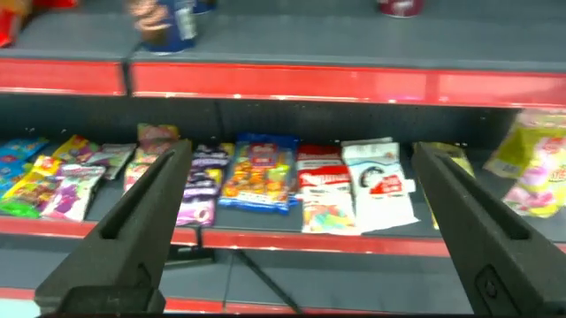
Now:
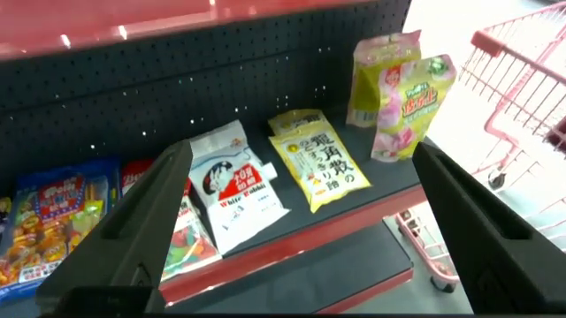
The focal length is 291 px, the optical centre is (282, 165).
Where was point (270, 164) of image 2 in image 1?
[411, 180]
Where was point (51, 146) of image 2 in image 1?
[265, 119]
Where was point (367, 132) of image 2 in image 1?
[502, 181]
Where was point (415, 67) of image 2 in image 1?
out of view
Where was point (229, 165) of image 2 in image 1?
[380, 171]
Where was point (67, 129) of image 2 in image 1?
[279, 111]
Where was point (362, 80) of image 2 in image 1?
[516, 138]
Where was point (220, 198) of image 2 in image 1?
[370, 192]
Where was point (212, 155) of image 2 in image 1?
[369, 159]
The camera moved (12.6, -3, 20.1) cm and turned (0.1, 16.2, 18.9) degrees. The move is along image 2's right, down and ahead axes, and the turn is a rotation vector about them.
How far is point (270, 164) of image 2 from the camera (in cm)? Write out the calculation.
Same point in image 1: (411, 180)
Lens distortion: small
Without the rotation = (411, 180) rotated by (-0.1, -16.2, -18.9) degrees = (321, 153)
Shift in x = 321 − 270 = 51 px
Pixels from centre = 321 − 282 = 39 px
Depth = (focal length × move right − pixels from centre × move ahead) ÷ shift = (291 × 12.6 − 39 × 20.1) ÷ 51 = (3666.6 − 783.9) ÷ 51 = 2882.7 ÷ 51 = 56.5 cm
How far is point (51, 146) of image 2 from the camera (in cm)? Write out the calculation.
Same point in image 1: (265, 119)
Lens distortion: small
Without the rotation = (265, 119) rotated by (-0.1, -16.2, -18.9) degrees = (165, 139)
Shift in x = 165 − 51 = 114 px
Pixels from centre = 165 − 282 = -117 px
Depth = (focal length × move right − pixels from centre × move ahead) ÷ shift = (291 × 12.6 − (-117) × 20.1) ÷ 114 = (3666.6 − (-2351.7)) ÷ 114 = 6018.3 ÷ 114 = 52.8 cm
